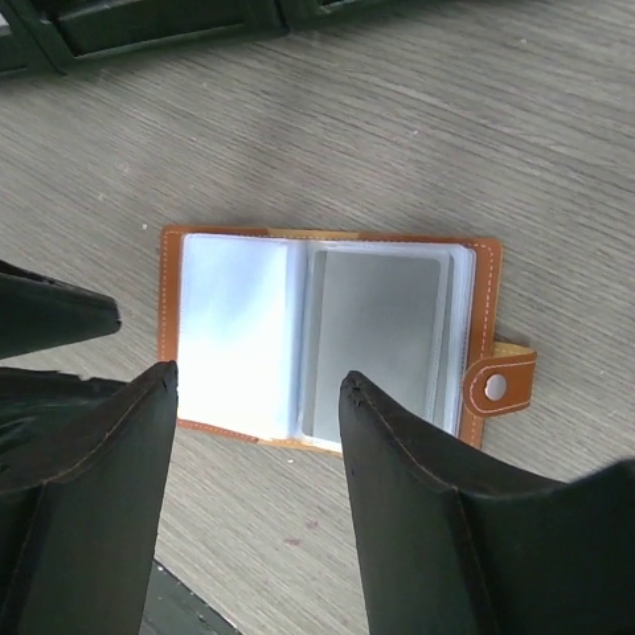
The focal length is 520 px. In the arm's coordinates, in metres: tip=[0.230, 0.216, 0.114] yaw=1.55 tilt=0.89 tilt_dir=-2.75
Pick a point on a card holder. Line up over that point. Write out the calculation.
Card holder: at (496, 369)
Going straight down, the gripper lands at: (348, 344)
Gap right in the image ~ 0.061 m
Gap up in the image ~ -0.003 m
Image right, in the arm's axes = (cos(yaw), sin(yaw)) = (cos(1.55), sin(1.55)) = (0.021, 1.000)
Image up, in the arm's axes = (-sin(yaw), cos(yaw)) = (-1.000, 0.021)
Move = gap right * image right + gap up * image up = 0.061 * (0.021, 1.000) + (-0.003) * (-1.000, 0.021) = (0.004, 0.061) m
Target = tip + move = (0.230, 0.216) + (0.004, 0.061) = (0.234, 0.277) m
Distance to move = sqrt(0.004**2 + 0.061**2) = 0.061 m
Lined up already (within 0.02 m)? 0.061 >= 0.02, so no
